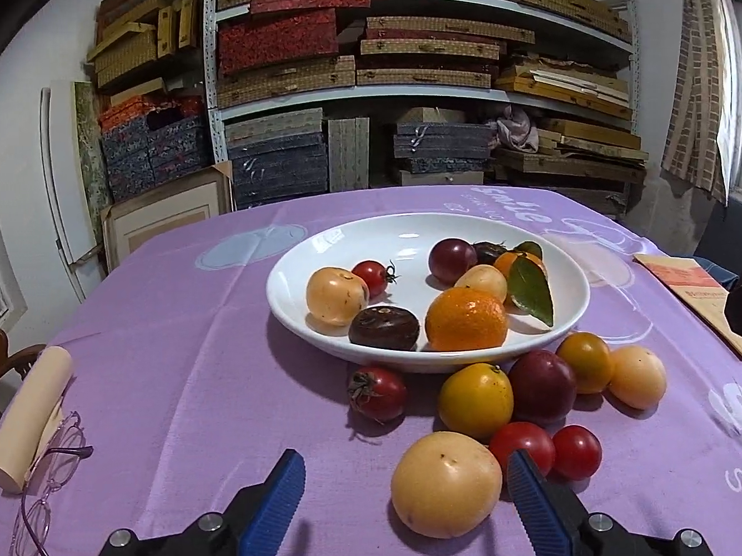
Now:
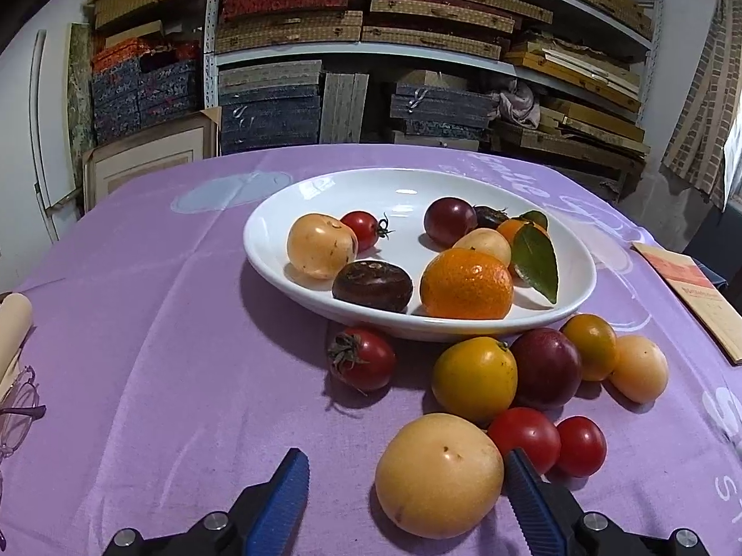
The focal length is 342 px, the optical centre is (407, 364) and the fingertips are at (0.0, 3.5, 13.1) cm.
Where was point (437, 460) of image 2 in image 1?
[436, 467]
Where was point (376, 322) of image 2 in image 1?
[387, 360]
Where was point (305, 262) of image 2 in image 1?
[323, 311]
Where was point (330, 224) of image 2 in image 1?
[342, 276]
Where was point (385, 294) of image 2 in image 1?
[394, 335]
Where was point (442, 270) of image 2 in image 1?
[441, 309]
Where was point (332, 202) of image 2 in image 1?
[343, 253]
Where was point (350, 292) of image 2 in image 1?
[363, 335]
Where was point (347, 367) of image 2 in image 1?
[364, 401]
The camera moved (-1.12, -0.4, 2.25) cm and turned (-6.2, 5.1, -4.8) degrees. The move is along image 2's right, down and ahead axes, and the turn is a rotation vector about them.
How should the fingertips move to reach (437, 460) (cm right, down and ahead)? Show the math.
In image 1: (436, 467)
Lens distortion: small
With the camera's turn undone = (436, 467) rotated by (6.2, -5.1, 4.8) degrees = (398, 428)
Parallax in x = 398 − 437 = -39 px
Pixels from centre = 398 − 407 = -9 px
Depth = (focal length × move right − pixels from centre × move ahead) / parallax = (342 × (-1.12) − (-9) × 2.25) / (-39) = (-383.04 − (-20.25)) / (-39) = -362.79 / (-39) = 9.3 cm
Right of the camera = (x − centre x) × depth / focal length = (437 − 407) × 9.3 / 342 = 0.8 cm
Down from the camera = (y − centre y) × depth / focal length = (460 − 364) × 9.3 / 342 = 2.6 cm
From the fingertips = (right, down, depth) − fingertips = (0.8, 2.6, 9.3) − (0.0, 3.5, 13.1) = (0.8, -0.9, -3.8) cm
Would the fingertips close on that exact spot? maybe
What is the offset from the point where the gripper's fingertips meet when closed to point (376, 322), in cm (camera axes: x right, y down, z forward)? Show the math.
In image 1: (387, 360)
Lens distortion: small
With the camera's turn undone = (387, 360) rotated by (6.2, -5.1, 4.8) degrees = (358, 320)
Parallax in x = 358 − 376 = -18 px
Pixels from centre = 358 − 407 = -49 px
Depth = (focal length × move right − pixels from centre × move ahead) / parallax = (342 × (-1.12) − (-49) × 2.25) / (-18) = (-383.04 − (-110.25)) / (-18) = -272.79 / (-18) = 15.2 cm
Right of the camera = (x − centre x) × depth / focal length = (376 − 407) × 15.2 / 342 = -1.4 cm
Down from the camera = (y − centre y) × depth / focal length = (322 − 364) × 15.2 / 342 = -1.9 cm
From the fingertips = (right, down, depth) − fingertips = (-1.4, -1.9, 15.2) − (0.0, 3.5, 13.1) = (-1.4, -5.4, 2.1) cm
Would the fingertips close on that exact spot? no
